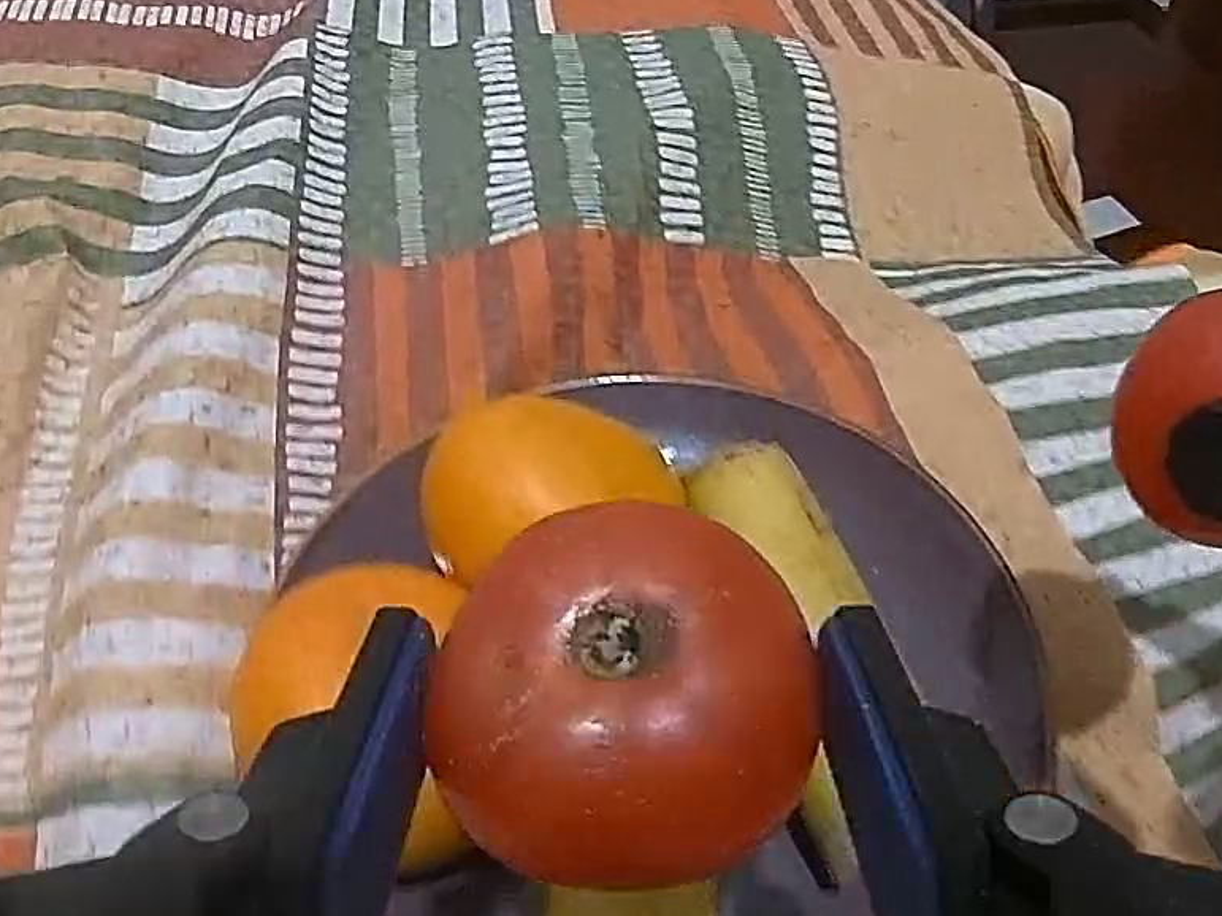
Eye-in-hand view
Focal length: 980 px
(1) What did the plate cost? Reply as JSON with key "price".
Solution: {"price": "can't tell from the photo"}
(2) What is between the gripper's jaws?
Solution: A red tomato is between the gripper's jaws.
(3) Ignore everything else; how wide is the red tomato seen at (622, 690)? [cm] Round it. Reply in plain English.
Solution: To grasp the red tomato seen at (622, 690), the gripper must open about 4cm.
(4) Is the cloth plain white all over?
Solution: No, the cloth has a multicoloured patchwork of stripes and blocks.
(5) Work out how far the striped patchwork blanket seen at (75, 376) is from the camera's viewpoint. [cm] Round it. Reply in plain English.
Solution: The striped patchwork blanket seen at (75, 376) appears at a camera distance of 28cm.
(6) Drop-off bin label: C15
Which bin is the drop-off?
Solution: The drop-off bin is C15.
